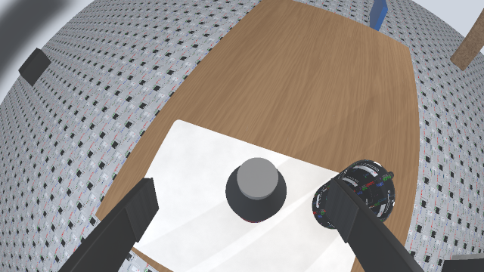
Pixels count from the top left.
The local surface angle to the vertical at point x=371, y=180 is 0°.
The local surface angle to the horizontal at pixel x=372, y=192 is 90°.
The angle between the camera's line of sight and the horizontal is 64°.
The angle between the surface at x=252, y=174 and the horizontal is 0°.
